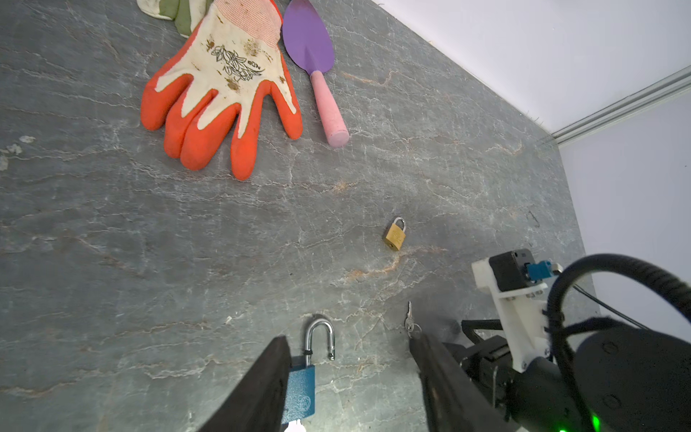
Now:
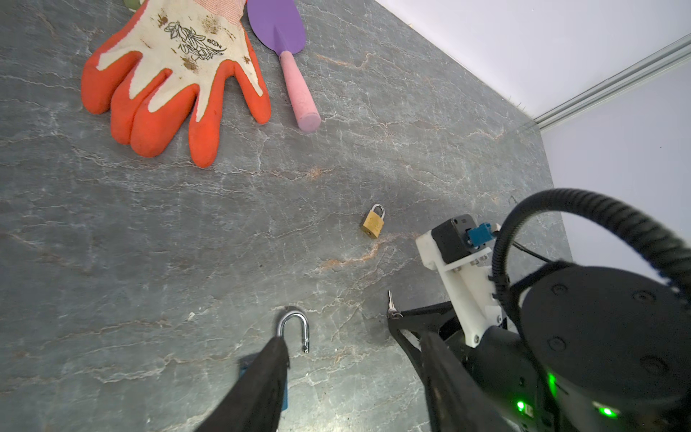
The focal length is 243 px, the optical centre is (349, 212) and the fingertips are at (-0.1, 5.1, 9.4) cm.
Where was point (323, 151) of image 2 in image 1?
[349, 165]
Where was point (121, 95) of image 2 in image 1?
[174, 114]
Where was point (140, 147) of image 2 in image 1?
[188, 161]
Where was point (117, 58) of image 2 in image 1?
[172, 80]
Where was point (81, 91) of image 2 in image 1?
[140, 110]
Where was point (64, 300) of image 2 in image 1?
[121, 300]
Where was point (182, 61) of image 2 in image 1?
[226, 82]
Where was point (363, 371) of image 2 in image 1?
[384, 381]
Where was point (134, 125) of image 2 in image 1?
[184, 141]
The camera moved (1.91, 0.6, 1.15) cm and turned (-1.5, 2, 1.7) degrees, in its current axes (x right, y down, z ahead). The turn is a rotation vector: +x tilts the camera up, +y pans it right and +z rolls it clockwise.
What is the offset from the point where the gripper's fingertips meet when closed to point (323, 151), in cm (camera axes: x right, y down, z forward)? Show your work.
Same point in image 1: (349, 165)
Lens distortion: small
Corrected for the turn = (349, 165) rotated by (1.5, -2, -1.7) degrees = (339, 158)
Disparity in x = 339 - 323 = 16 px
Pixels from centre = 339 - 349 = -10 px
Depth = (focal length * move right - pixels from centre * move ahead) / disparity = (243 * 1.91 - (-10) * 1.15) / 16 = (464.13 - (-11.5)) / 16 = 475.63 / 16 = 29.7 cm
Right of the camera ~ -3.2 cm
Down from the camera ~ -7.0 cm
From the fingertips = (right, down, depth) - fingertips = (-3.2, -7.0, 29.7) - (-0.1, 5.1, 9.4) = (-3.1, -12.1, 20.3) cm
Is that point where the fingertips would close? no
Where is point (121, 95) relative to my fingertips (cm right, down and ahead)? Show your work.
Same point in image 1: (174, 114)
Lens distortion: small
Corrected for the turn = (174, 114) rotated by (1.5, -2, -1.7) degrees = (156, 109)
Disparity in x = 156 - 121 = 35 px
Pixels from centre = 156 - 349 = -193 px
Depth = (focal length * move right - pixels from centre * move ahead) / disparity = (243 * 1.91 - (-193) * 1.15) / 35 = (464.13 - (-221.95)) / 35 = 686.08 / 35 = 19.6 cm
Right of the camera ~ -18.5 cm
Down from the camera ~ -8.8 cm
From the fingertips = (right, down, depth) - fingertips = (-18.5, -8.8, 19.6) - (-0.1, 5.1, 9.4) = (-18.4, -13.9, 10.2) cm
Is that point where the fingertips would close? no
